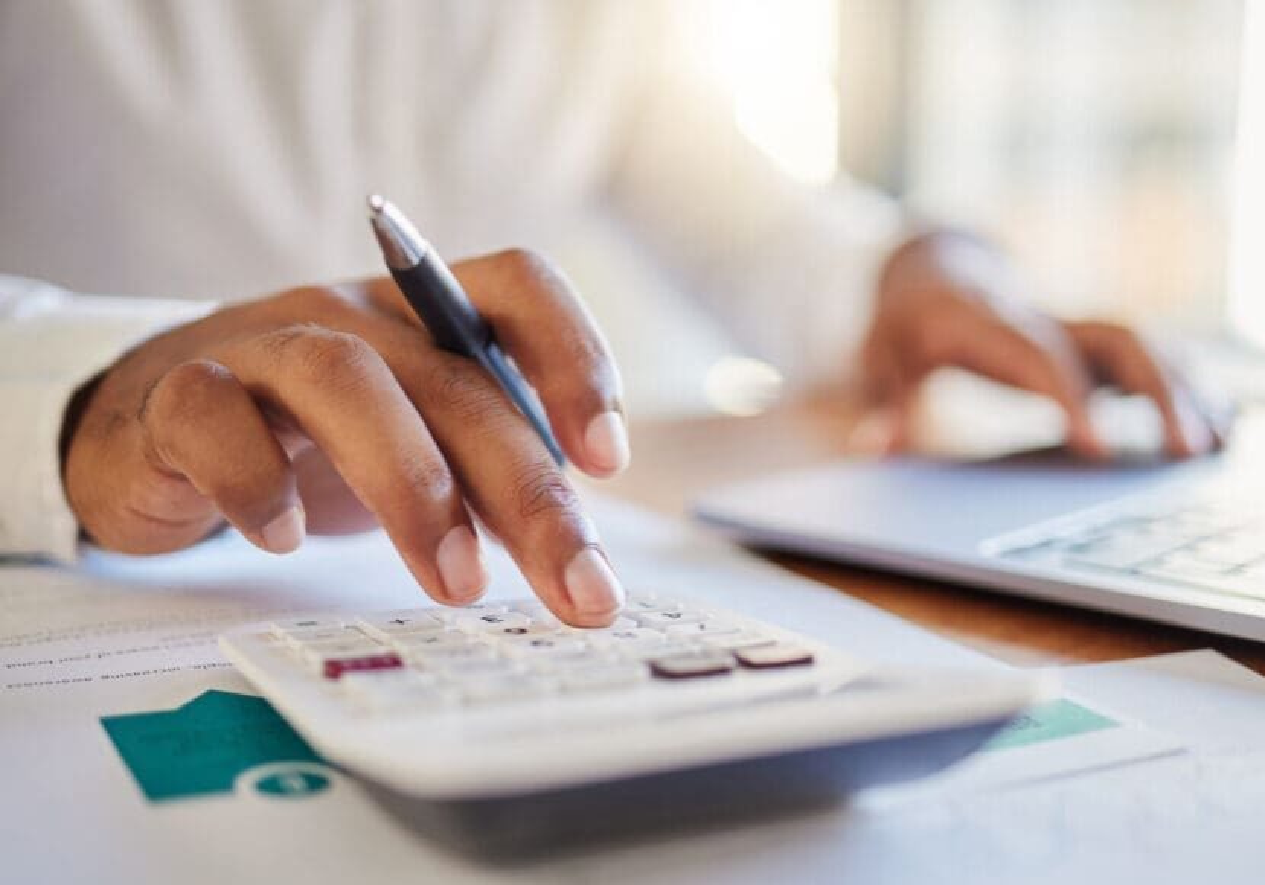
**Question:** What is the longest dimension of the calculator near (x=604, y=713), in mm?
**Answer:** 160

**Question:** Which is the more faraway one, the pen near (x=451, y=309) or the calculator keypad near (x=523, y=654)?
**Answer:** pen

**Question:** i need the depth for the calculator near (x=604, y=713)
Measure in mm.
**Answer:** 410

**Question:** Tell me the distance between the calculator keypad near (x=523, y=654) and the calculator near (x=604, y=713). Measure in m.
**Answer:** 0.048

